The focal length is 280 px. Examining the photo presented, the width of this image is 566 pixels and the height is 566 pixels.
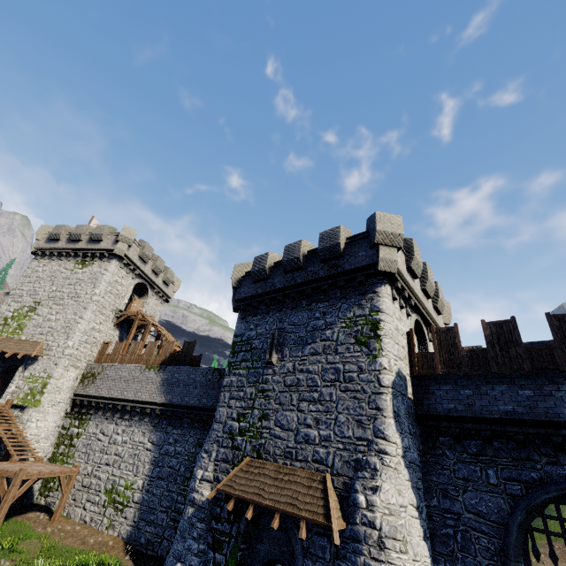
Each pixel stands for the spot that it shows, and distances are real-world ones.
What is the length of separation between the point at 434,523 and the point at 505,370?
6360 millimetres

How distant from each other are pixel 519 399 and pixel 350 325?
21.6ft

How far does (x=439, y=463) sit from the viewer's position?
37.1ft

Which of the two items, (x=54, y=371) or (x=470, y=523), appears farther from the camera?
(x=54, y=371)

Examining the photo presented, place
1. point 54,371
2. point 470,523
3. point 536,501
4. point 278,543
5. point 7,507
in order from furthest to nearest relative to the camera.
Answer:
point 54,371
point 7,507
point 278,543
point 470,523
point 536,501

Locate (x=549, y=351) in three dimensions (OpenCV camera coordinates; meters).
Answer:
(9.70, 2.49, 10.30)

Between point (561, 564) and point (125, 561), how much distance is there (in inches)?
1242

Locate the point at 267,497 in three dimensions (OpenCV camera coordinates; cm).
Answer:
(-59, 821, 1084)

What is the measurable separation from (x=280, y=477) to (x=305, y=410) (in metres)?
2.65

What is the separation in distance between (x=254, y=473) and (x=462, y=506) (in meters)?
7.97

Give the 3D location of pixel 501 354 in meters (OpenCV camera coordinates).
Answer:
(8.60, 2.80, 11.12)

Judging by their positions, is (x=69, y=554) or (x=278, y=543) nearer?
(x=278, y=543)

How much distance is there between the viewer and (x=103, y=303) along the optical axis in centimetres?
2650

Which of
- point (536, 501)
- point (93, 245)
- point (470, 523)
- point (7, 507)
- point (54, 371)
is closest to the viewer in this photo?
point (536, 501)

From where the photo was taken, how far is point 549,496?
9.06 meters

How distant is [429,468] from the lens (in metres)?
11.4

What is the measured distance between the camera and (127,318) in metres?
29.0

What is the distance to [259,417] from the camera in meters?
13.7

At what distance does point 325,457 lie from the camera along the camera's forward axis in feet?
35.9

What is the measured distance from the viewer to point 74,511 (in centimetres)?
1870

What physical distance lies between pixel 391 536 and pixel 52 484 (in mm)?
24346

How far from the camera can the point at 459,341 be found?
12.2 metres

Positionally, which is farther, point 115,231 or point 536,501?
point 115,231
